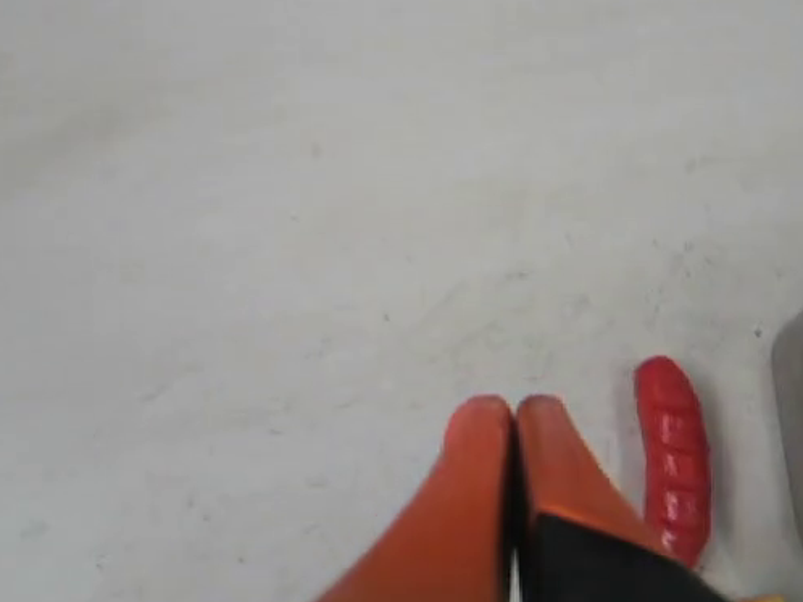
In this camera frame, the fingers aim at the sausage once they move down.
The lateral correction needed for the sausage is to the right.
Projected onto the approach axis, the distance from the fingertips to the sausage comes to 164 millimetres.
